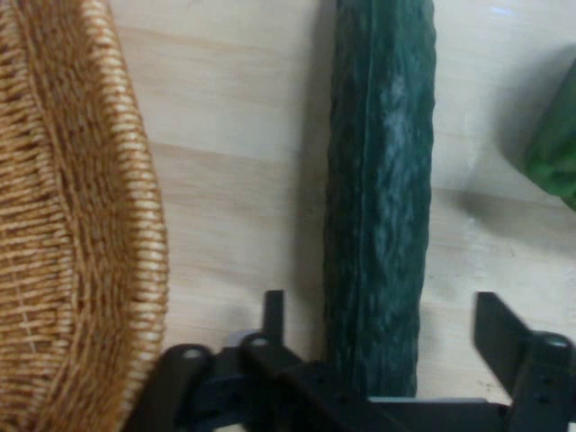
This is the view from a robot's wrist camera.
Operator: Which is nearer in depth, the spot at pixel x=418, y=168 or the spot at pixel x=454, y=70?
Robot: the spot at pixel x=418, y=168
Operator: Camera-to-cucumber at x=379, y=179 range?
Robot: 7.5 inches
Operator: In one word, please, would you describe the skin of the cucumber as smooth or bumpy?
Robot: Bumpy
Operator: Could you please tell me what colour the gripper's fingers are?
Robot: Black
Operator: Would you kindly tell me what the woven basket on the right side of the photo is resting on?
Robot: The woven basket is actually on the left side of the photo, and the surface in view is pale and wood-grained.
Operator: Would you say the spot at pixel x=345, y=273 sits under 20 inches away from the camera?
Robot: yes
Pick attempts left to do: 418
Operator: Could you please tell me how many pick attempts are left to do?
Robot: 418 pick attempts
Operator: I'm checking: the spot at pixel x=548, y=76 further than 5 inches from the camera?
Robot: yes
